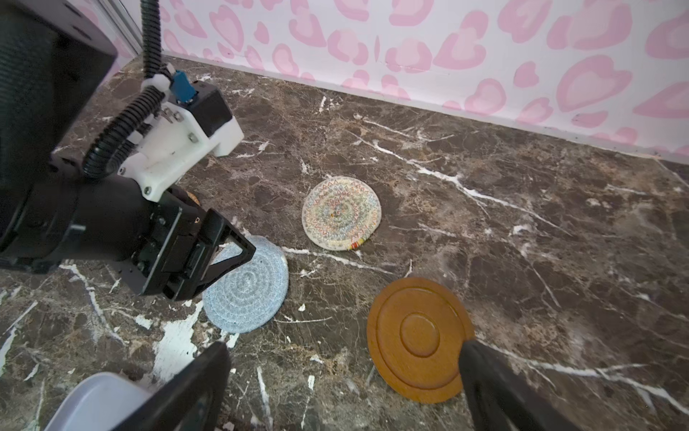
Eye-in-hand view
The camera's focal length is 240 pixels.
Compute the distance along the gripper's forward axis from the finger tips to the wooden coaster near (420, 327). (in cm) Number only.
11.5

Operator question: is the wooden coaster near (420, 327) to the gripper's left in this view?
No.

